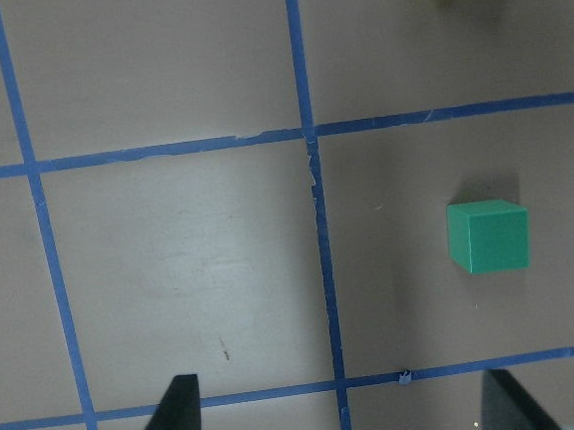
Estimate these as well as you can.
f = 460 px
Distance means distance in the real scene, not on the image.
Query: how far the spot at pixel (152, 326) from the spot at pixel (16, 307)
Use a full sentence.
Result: A straight line from the spot at pixel (152, 326) to the spot at pixel (16, 307) would be 12.3 centimetres long.
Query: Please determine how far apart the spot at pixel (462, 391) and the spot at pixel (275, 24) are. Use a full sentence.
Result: The spot at pixel (275, 24) lies at a distance from the spot at pixel (462, 391) of about 38.0 centimetres.
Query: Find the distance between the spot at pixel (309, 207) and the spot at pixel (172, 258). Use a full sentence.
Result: Taking depth into account, the spot at pixel (309, 207) and the spot at pixel (172, 258) are 13.2 centimetres apart.
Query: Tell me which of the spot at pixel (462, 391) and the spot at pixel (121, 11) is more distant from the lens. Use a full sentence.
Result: Looking at the spot at pixel (462, 391) and the spot at pixel (121, 11), the one further back is the spot at pixel (462, 391).
